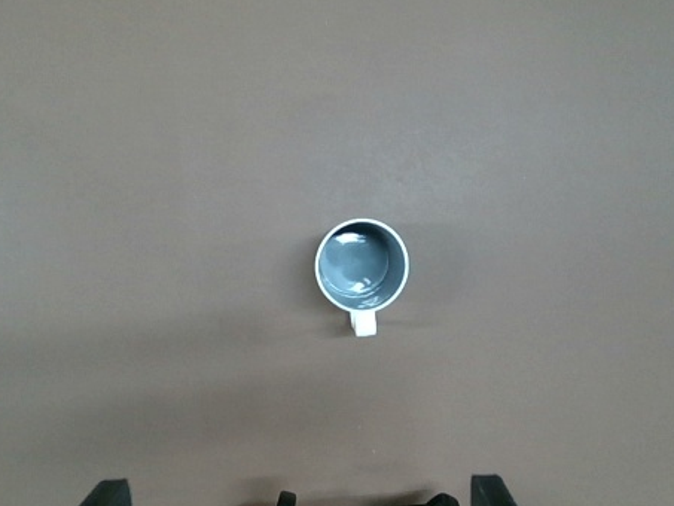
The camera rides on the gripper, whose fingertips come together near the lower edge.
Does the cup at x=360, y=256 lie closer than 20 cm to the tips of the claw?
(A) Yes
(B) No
(B)
